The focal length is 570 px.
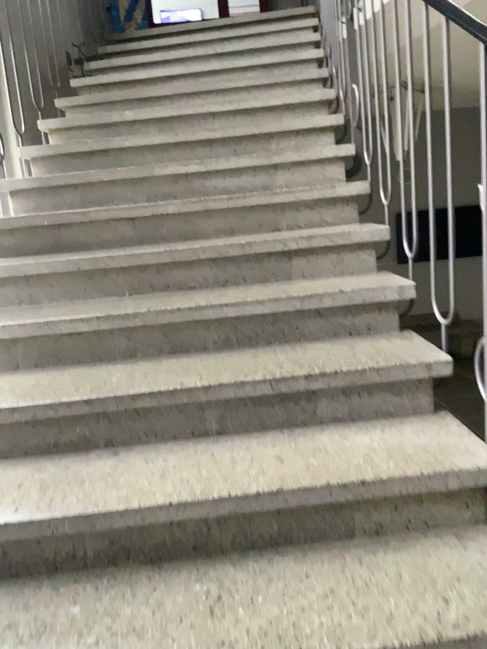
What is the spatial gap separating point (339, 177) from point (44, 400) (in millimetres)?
1651

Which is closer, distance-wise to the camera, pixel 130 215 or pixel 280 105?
pixel 130 215

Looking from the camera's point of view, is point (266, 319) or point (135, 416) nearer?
point (135, 416)

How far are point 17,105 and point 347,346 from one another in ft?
6.78

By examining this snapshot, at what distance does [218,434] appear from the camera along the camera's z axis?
1569 mm

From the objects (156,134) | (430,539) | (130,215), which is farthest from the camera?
(156,134)

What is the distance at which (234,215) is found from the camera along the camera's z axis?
92.2 inches

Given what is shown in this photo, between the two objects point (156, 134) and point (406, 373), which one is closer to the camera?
point (406, 373)

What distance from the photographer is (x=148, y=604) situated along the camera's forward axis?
1.18 metres

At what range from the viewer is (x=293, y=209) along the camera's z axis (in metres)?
2.34

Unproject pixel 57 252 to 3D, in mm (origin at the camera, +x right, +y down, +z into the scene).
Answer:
(-737, -285, 2274)

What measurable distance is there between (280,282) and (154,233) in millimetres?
622

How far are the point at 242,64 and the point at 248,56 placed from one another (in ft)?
0.47

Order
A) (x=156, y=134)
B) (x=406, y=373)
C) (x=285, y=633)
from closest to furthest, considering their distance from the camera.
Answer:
(x=285, y=633)
(x=406, y=373)
(x=156, y=134)

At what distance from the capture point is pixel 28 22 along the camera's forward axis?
3004 mm

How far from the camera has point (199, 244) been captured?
2.07m

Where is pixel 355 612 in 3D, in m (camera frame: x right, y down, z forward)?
(0.21, 0.55, 1.09)

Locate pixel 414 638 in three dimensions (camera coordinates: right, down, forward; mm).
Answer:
(303, 557, 1014)

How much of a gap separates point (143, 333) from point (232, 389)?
1.40 feet

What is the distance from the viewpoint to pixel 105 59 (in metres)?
4.06

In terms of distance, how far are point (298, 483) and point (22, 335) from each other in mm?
1027

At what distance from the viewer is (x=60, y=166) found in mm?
2866

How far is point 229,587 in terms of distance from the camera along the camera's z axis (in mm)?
1208
